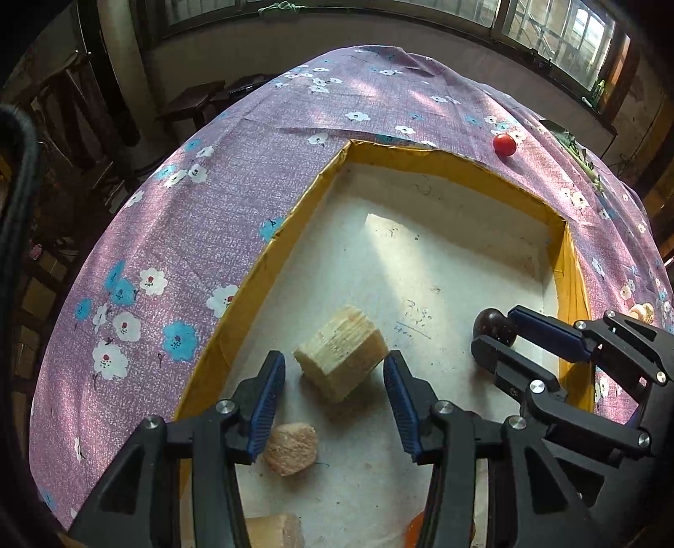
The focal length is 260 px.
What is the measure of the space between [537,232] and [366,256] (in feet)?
0.459

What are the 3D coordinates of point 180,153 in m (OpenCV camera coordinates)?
(-0.152, -0.137, 0.199)

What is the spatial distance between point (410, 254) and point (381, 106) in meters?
0.225

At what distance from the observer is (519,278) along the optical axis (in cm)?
15.8

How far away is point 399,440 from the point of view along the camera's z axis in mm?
114

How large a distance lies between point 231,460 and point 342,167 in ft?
0.619

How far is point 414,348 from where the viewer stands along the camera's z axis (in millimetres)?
136

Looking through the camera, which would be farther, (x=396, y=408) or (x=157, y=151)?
(x=157, y=151)

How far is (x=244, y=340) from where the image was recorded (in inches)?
5.07

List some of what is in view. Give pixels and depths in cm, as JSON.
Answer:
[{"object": "purple cloth", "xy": [177, 236], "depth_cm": 15.6}, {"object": "big flat tray", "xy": [270, 261], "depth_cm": 12.9}, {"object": "pale block", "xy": [341, 352], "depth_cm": 10.0}]

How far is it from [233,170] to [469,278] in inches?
7.89

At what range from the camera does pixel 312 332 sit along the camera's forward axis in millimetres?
137

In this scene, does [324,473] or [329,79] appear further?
[329,79]

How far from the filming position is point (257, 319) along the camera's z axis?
0.136 metres

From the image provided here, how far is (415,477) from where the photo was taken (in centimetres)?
10.4

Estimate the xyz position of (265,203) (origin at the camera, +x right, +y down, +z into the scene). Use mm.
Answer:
(-50, -64, 178)

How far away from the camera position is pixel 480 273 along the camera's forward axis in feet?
0.519

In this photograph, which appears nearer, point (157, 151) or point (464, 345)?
point (464, 345)
